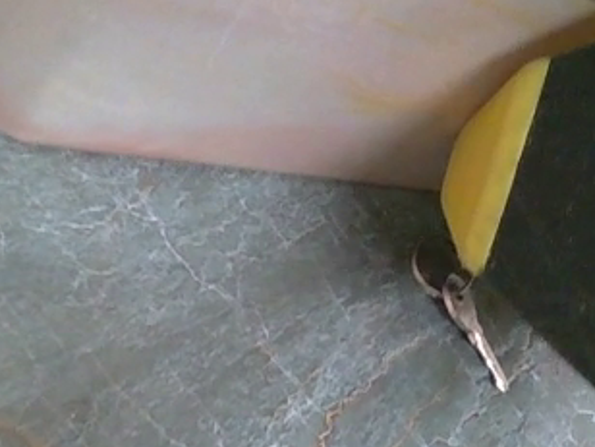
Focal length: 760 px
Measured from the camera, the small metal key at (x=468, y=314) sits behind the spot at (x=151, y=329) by 0.044 metres.
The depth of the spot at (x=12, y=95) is 0.123 metres.
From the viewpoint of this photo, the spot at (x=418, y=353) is 0.165 metres away.
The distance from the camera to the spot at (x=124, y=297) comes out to 0.132 metres.
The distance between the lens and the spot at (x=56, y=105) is 0.125 metres.
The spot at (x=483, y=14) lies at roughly 0.117 metres from the camera.
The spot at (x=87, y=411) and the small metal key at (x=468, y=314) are 0.093 metres apart.
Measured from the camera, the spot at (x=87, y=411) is 0.121 metres away.
